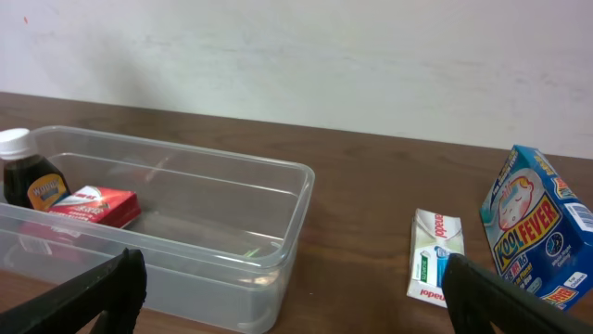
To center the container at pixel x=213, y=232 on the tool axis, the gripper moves 94 millimetres left and 143 millimetres down.
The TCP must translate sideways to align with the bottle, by 259 millimetres left.
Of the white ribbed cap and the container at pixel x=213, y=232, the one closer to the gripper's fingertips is the container.
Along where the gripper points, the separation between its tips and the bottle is 188 millimetres.
